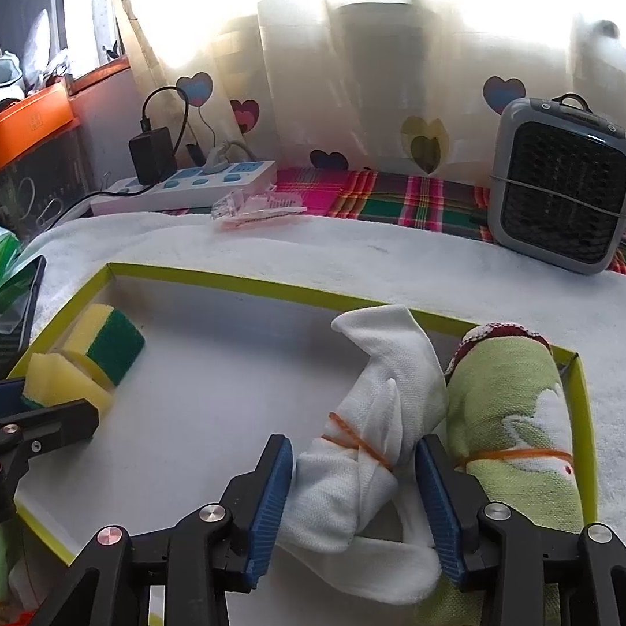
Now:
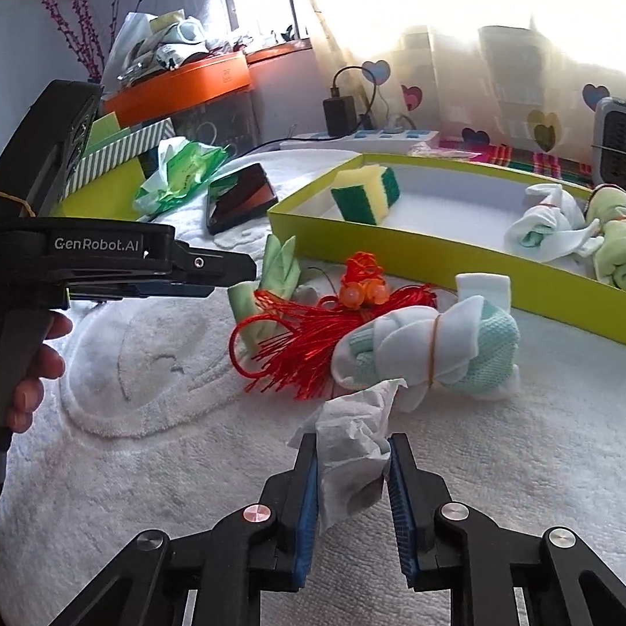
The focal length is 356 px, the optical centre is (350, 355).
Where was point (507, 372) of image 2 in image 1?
out of view
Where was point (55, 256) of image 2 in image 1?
moved
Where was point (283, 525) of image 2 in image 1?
on the gripper
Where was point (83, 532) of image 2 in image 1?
out of view
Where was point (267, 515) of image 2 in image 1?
on the gripper
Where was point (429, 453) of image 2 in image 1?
out of view
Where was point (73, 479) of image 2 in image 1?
out of view
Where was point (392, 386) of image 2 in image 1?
out of view
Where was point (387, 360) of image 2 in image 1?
out of view
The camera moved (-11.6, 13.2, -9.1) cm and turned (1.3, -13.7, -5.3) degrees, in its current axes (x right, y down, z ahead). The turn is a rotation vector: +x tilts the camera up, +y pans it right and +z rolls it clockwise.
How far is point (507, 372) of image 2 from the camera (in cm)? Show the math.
Same point in image 1: out of view, so can't triangulate
Estimated depth ≈ 14.1 cm
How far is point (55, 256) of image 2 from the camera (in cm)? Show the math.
Same point in image 1: it moved, so can't triangulate
Estimated depth ≈ 8.8 cm
